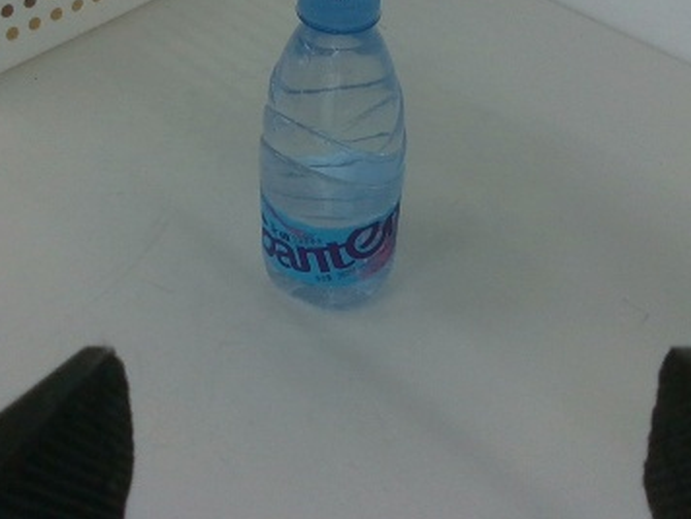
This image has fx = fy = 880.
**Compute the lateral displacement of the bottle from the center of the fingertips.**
left 12mm

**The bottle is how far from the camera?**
338mm

